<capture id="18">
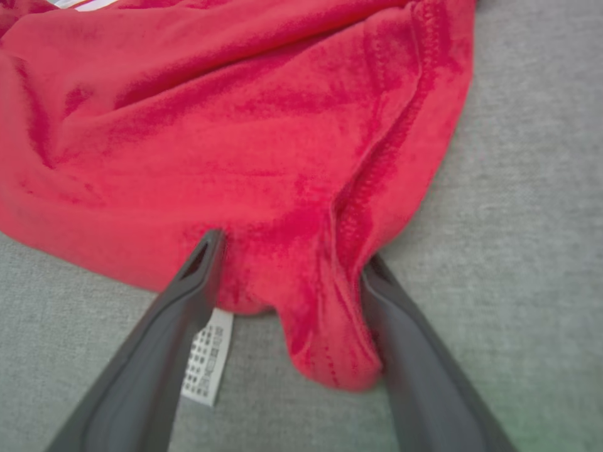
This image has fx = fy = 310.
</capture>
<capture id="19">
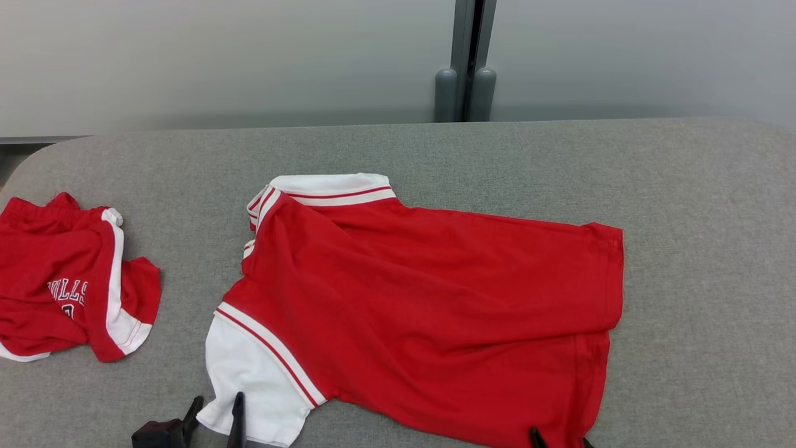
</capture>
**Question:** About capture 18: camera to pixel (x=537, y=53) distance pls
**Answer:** About 105 mm.

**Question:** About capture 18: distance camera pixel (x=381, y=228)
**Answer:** About 96 mm.

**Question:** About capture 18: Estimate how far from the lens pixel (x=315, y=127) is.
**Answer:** About 124 mm.

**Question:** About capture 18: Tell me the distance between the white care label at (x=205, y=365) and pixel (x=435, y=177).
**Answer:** About 101 mm.

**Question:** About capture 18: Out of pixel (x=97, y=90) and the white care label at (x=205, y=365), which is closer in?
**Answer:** The white care label at (x=205, y=365).

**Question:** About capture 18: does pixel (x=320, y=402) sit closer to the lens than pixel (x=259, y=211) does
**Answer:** Yes.

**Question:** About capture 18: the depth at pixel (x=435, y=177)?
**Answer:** About 103 mm.

